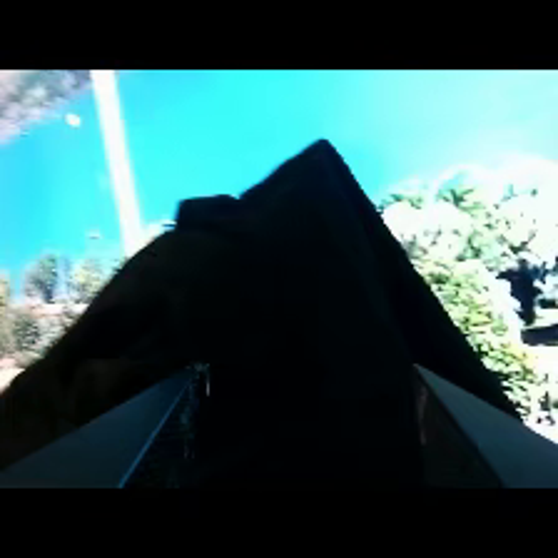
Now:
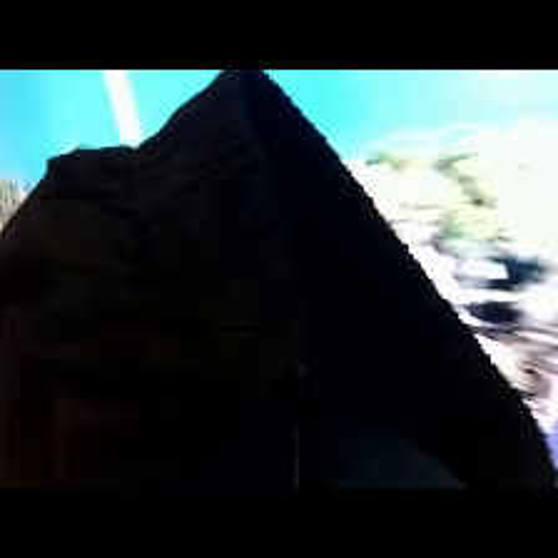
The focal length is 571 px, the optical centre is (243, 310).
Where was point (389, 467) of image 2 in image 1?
on the gripper
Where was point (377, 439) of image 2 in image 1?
on the gripper
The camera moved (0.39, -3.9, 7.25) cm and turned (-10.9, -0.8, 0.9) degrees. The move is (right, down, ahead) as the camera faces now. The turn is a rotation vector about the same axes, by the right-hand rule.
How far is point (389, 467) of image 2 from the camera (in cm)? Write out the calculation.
In image 1: it moves with the camera, so can't triangulate
Estimated depth ≈ 10.4 cm
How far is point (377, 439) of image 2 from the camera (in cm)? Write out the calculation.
In image 1: it moves with the camera, so can't triangulate
Estimated depth ≈ 11.5 cm
